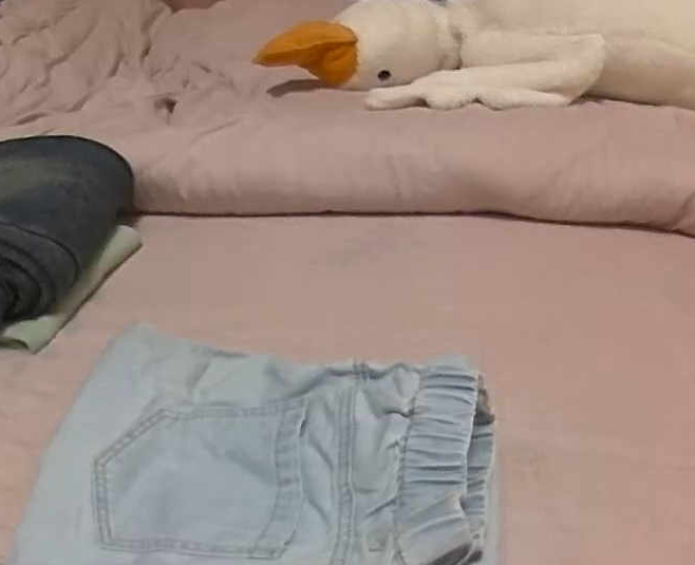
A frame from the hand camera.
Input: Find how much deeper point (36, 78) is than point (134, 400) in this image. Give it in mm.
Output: I'd say 568 millimeters.
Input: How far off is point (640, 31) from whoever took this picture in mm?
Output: About 661 millimeters from the camera.
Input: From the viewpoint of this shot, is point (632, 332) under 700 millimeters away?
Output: yes
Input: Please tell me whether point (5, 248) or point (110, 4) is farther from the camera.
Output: Point (110, 4).
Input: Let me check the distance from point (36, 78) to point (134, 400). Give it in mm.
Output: My estimate is 782 millimeters.
